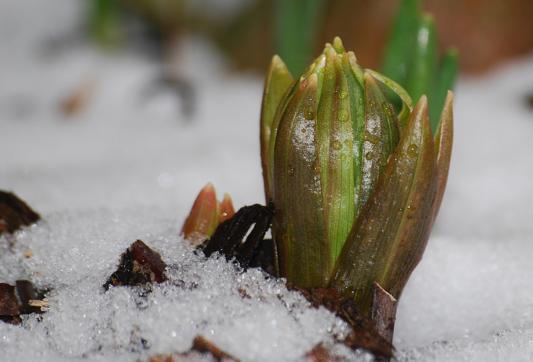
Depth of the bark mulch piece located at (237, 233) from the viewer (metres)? 0.134 metres
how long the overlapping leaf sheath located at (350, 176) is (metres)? 0.059 metres
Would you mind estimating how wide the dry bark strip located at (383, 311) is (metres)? 0.006 metres
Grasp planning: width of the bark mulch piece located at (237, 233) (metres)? 0.011 metres
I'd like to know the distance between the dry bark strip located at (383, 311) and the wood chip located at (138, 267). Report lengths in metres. 0.056 metres
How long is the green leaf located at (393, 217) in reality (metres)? 0.047 metres
